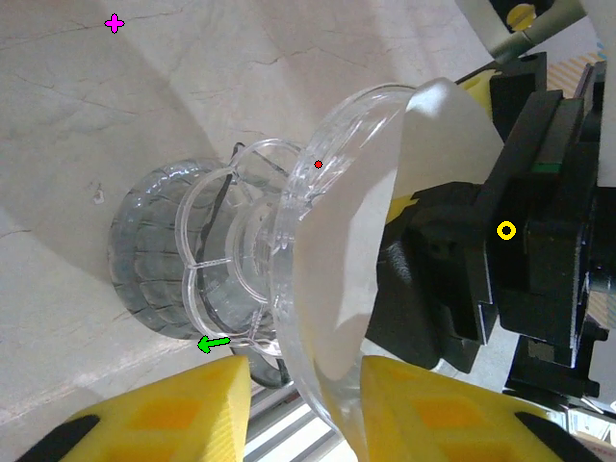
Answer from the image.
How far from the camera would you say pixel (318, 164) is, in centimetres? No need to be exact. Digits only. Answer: 9
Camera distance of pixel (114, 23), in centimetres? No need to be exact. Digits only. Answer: 21
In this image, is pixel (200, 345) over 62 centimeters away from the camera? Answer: no
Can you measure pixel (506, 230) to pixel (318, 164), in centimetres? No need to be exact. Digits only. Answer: 5
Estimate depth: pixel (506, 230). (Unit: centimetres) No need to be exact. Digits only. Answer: 9
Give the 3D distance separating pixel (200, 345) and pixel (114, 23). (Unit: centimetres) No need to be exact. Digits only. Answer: 20
